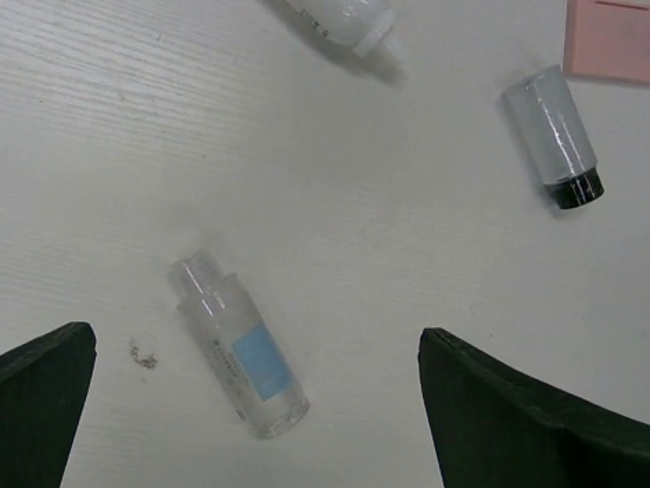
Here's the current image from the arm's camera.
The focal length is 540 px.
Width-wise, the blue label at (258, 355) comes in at 2.3 centimetres.
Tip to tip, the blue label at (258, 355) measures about 3.9 centimetres.
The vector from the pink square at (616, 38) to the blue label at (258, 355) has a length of 33.4 centimetres.
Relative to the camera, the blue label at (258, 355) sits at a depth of 30.4 centimetres.
